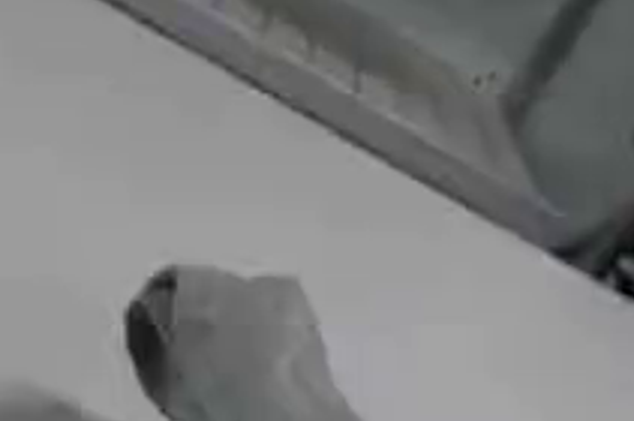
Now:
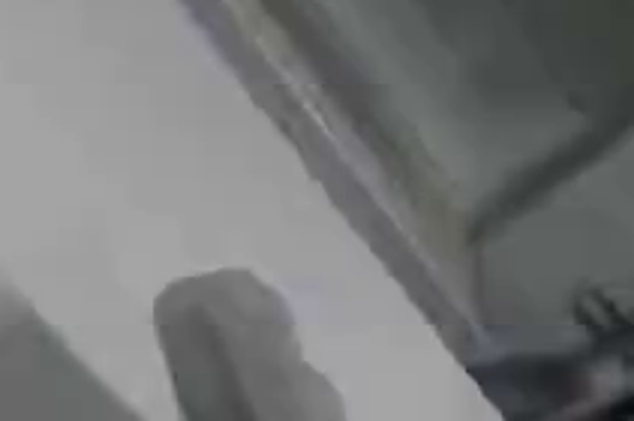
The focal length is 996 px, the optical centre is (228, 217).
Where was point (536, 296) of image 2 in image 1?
[596, 151]
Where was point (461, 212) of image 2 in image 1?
[496, 100]
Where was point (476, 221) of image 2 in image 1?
[512, 101]
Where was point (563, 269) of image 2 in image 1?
[606, 111]
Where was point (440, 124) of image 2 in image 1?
[446, 30]
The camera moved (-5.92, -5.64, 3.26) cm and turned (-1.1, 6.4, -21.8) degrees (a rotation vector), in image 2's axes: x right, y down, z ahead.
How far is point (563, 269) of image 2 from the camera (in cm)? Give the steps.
Match in image 1: (606, 111)
Lens distortion: small
Corrected for the turn = (606, 111) rotated by (1.1, -6.4, 21.8) degrees = (501, 219)
Shift in x = 501 - 563 = -62 px
Pixels from centre = 501 - 228 = 273 px
Depth = (focal length * move right - pixels from centre * move ahead) / shift = (996 * (-5.92) - 273 * 3.26) / (-62) = (-5896.32 - 889.98) / (-62) = -6786.3 / (-62) = 109.5 cm
